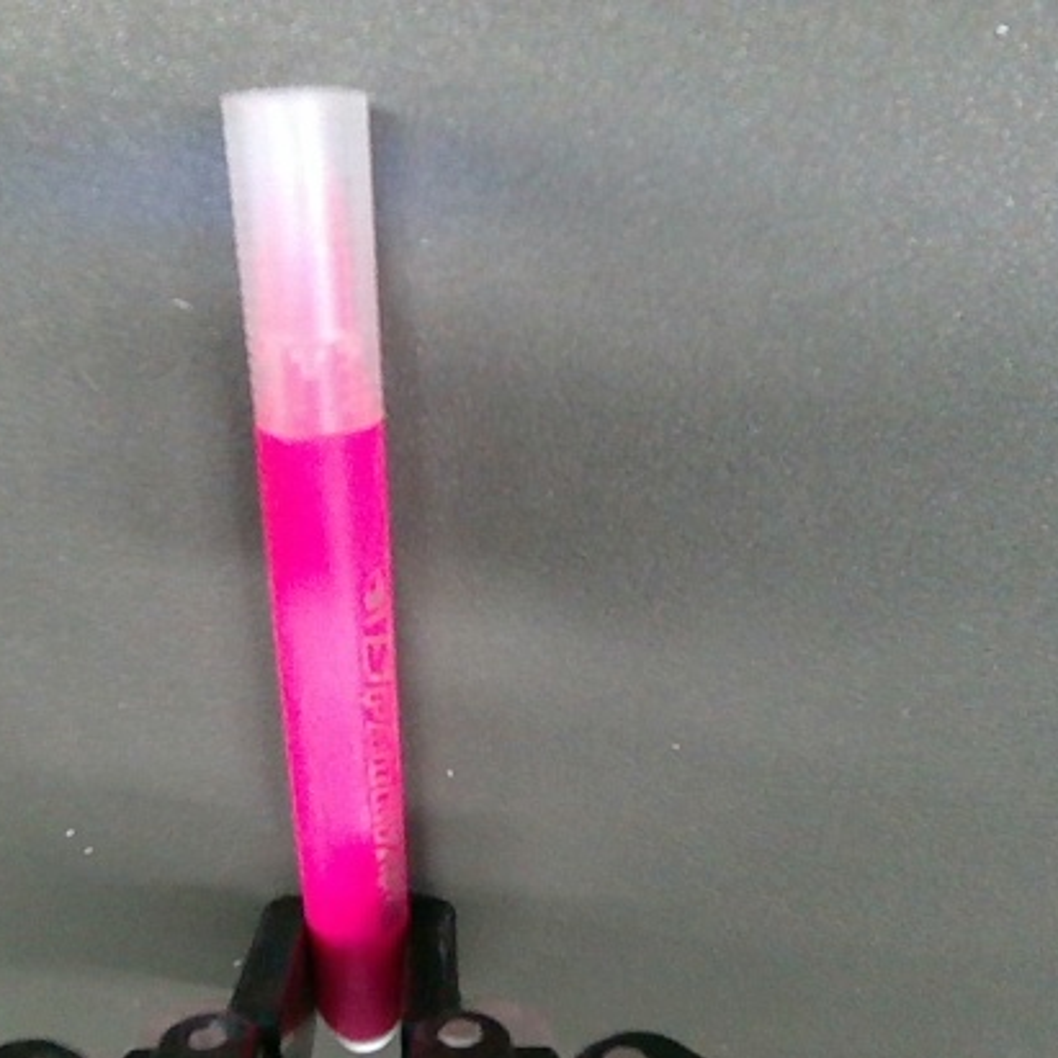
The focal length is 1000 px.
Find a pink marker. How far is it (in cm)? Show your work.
Pixel: (333, 673)
Opposite edges: (268, 574), (391, 562)
Size in the image = √((391 − 268)² + (574 − 562)²) = 124 px
Physical size ≈ 1.5 cm
Depth = focal length × physical size / size in the image = 1000 × 1.5 / 124 = 12.1 cm
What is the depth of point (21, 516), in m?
0.13
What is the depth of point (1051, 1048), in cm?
16.5
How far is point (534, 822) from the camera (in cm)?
15.0
